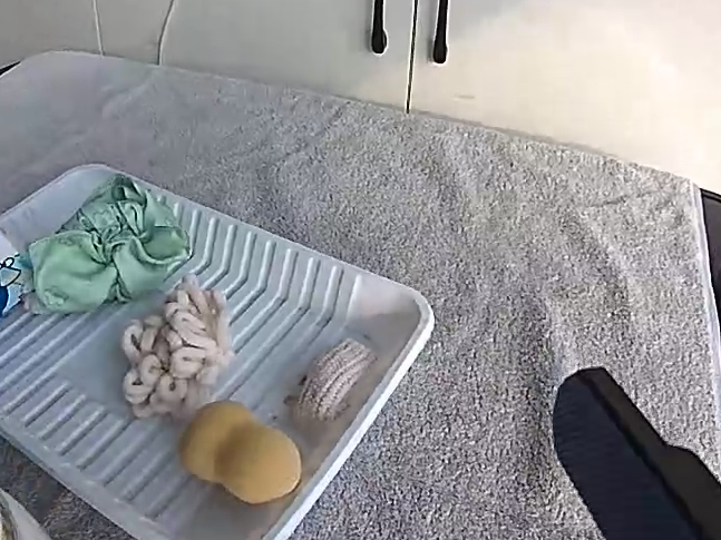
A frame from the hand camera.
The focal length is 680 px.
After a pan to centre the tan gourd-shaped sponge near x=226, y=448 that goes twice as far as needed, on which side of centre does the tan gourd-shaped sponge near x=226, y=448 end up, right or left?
Right.
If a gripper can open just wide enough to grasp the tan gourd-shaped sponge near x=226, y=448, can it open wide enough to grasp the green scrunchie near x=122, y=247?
No.
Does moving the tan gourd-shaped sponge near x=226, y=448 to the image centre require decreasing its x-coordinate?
No.
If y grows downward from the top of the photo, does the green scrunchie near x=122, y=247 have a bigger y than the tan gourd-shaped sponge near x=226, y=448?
No.
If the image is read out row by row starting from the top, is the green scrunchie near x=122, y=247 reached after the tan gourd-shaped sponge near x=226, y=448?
No.
